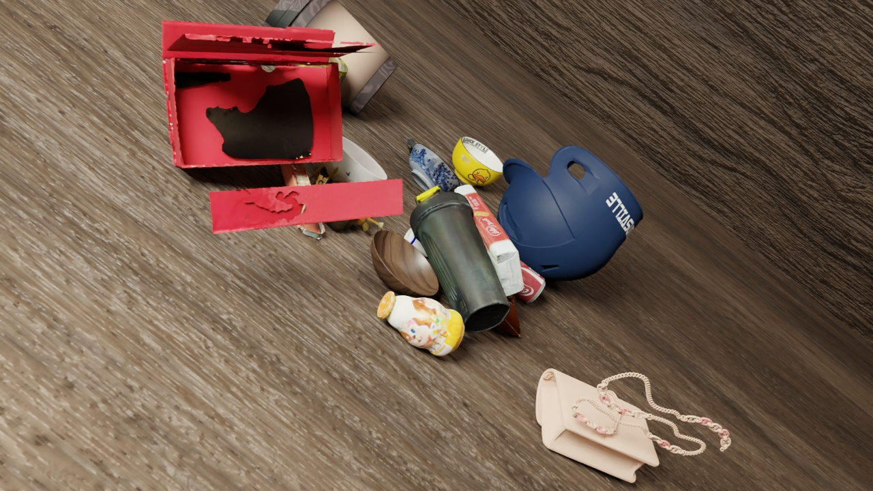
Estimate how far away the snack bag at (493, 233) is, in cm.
97.3
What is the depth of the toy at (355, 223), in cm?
89.9
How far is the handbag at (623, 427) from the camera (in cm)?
81.5
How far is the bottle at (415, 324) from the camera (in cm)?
78.6
